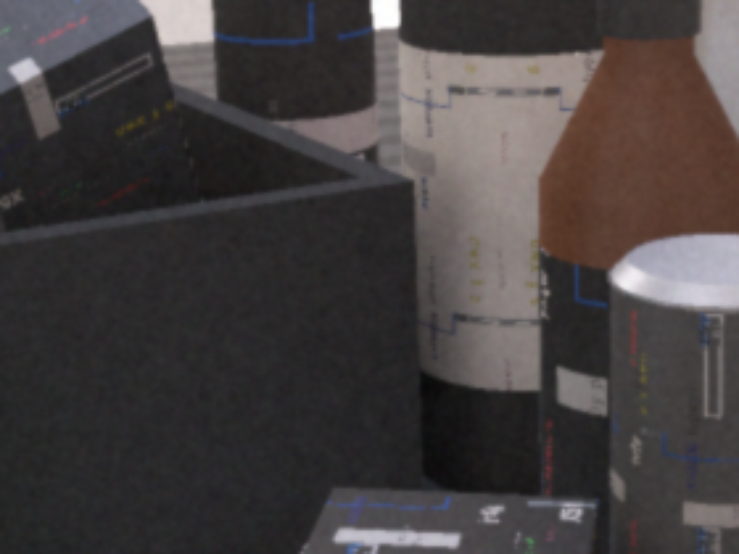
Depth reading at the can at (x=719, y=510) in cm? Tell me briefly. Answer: Estimated at 48.9 centimeters.
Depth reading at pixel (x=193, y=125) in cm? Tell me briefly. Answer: Estimated at 77.5 centimeters.
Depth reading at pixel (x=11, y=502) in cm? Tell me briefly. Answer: Estimated at 60.8 centimeters.
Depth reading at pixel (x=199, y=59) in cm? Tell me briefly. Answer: Estimated at 155.8 centimeters.
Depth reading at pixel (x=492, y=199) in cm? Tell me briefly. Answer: Estimated at 67.4 centimeters.
